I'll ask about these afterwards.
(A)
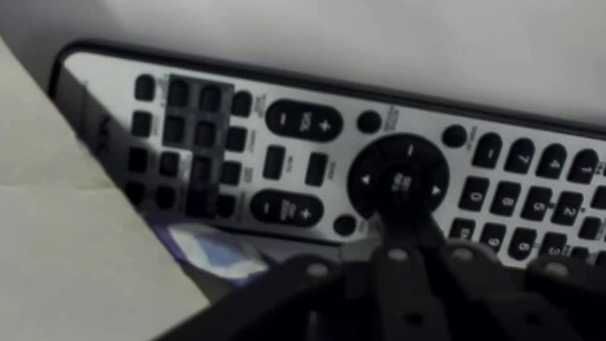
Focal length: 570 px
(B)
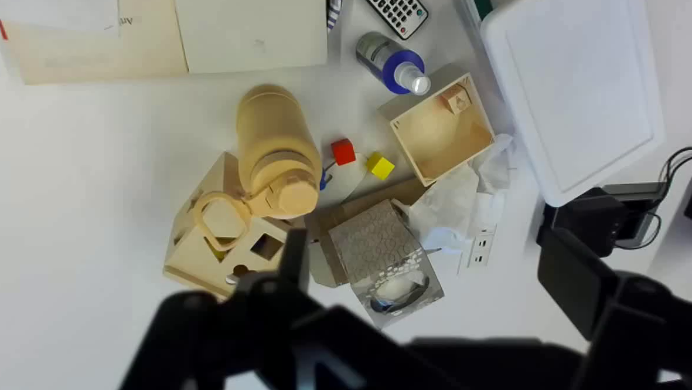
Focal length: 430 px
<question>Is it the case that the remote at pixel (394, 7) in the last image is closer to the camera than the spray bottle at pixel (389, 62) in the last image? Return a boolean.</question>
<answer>false</answer>
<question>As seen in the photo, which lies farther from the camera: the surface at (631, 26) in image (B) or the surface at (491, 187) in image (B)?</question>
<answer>the surface at (491, 187) in image (B)</answer>
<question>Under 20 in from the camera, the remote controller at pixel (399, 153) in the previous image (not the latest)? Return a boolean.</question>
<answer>true</answer>
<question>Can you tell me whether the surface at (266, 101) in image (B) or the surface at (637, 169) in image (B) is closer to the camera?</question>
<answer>the surface at (266, 101) in image (B)</answer>
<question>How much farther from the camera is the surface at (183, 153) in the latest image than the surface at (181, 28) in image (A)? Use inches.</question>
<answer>17.5 in</answer>
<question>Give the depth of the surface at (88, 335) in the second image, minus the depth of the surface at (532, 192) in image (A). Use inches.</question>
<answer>21.6 in</answer>
